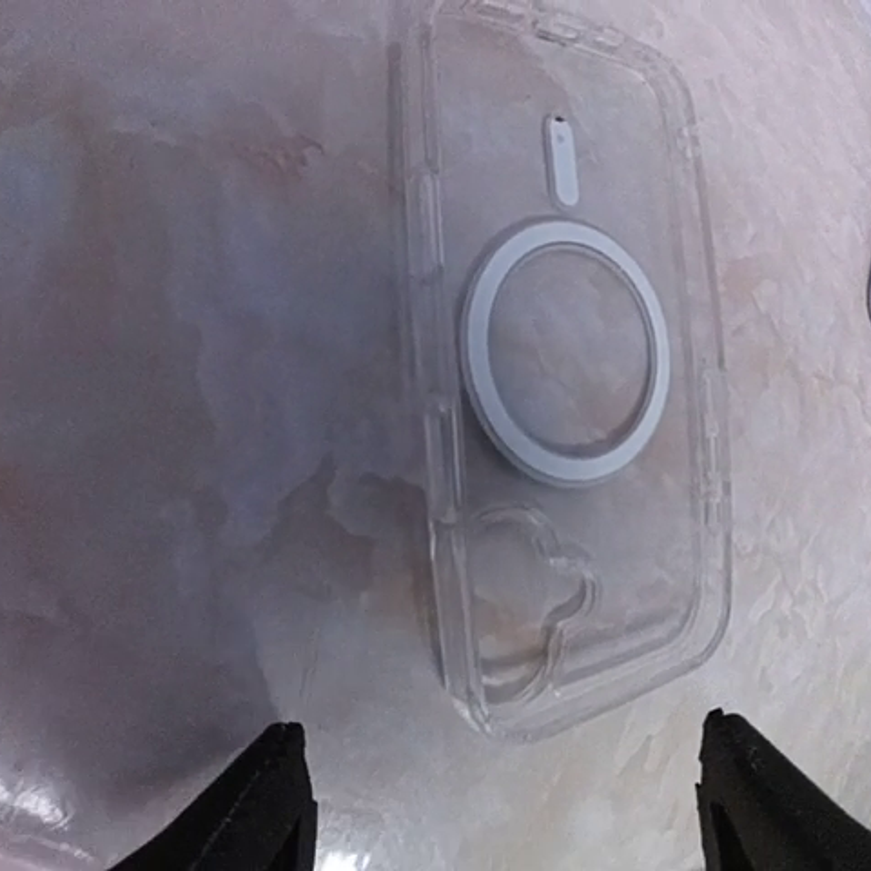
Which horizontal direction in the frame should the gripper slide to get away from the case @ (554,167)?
left
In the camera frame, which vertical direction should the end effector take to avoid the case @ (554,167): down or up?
down
